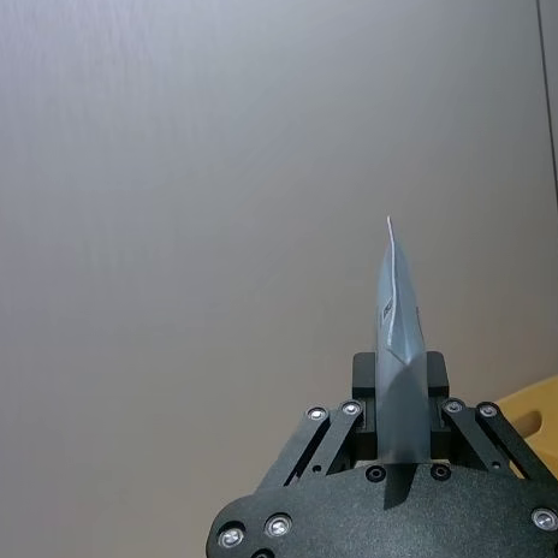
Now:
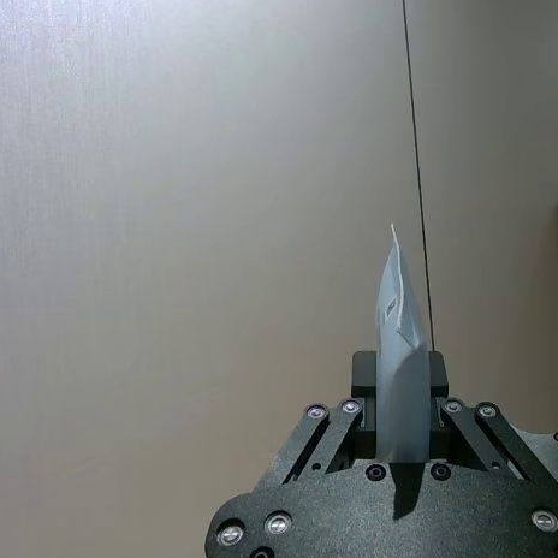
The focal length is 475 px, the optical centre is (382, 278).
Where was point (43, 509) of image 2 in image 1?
[228, 404]
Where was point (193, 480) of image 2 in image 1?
[346, 386]
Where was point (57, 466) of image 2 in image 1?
[234, 368]
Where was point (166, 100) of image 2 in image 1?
[294, 10]
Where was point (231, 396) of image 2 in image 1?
[375, 308]
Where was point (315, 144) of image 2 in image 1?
[439, 48]
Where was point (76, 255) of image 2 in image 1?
[230, 173]
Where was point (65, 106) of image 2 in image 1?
[206, 24]
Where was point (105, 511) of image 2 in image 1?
[276, 410]
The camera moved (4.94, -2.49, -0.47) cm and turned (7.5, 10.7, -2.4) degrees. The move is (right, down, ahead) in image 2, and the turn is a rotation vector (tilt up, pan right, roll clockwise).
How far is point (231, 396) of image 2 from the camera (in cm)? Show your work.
Match in image 1: (375, 308)
Lens distortion: small
With the camera's turn undone = (375, 308) rotated by (-7.5, -10.7, 2.4) degrees = (281, 371)
Disparity in x = 281 - 231 = 50 px
Pixels from centre = 281 - 382 = -101 px
Depth = (focal length * move right - pixels from centre * move ahead) / disparity = (475 * 4.94 - (-101) * (-0.47)) / 50 = (2346.5 - 47.47) / 50 = 2299.03 / 50 = 46.0 cm
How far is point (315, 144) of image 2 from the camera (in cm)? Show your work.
Match in image 1: (439, 48)
Lens distortion: small
With the camera's turn undone = (439, 48) rotated by (-7.5, -10.7, 2.4) degrees = (357, 122)
Disparity in x = 357 - 315 = 42 px
Pixels from centre = 357 - 382 = -25 px
Depth = (focal length * move right - pixels from centre * move ahead) / disparity = (475 * 4.94 - (-25) * (-0.47)) / 42 = (2346.5 - 11.75) / 42 = 2334.75 / 42 = 55.6 cm
